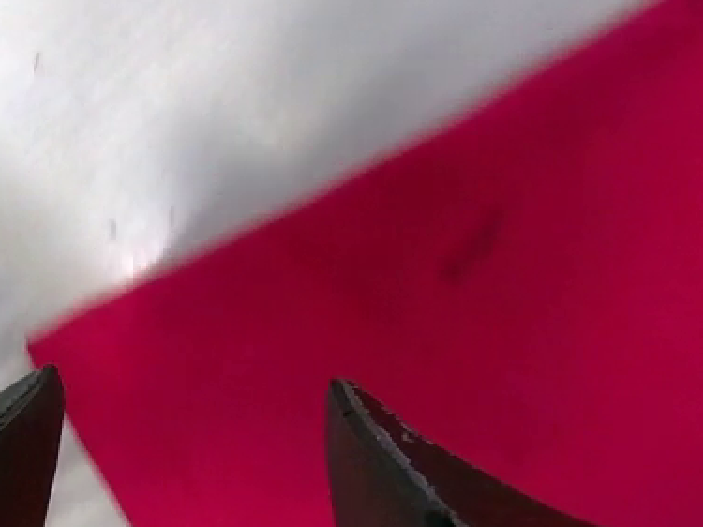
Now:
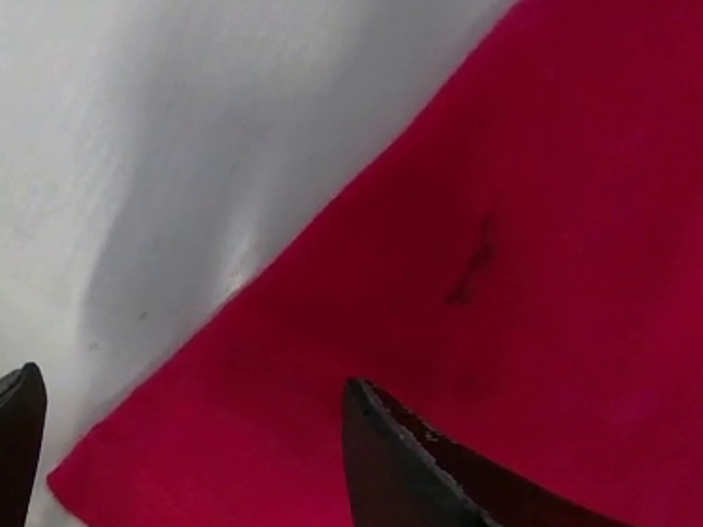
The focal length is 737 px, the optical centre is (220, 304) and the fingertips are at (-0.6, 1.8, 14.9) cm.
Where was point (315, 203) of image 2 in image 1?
[340, 172]
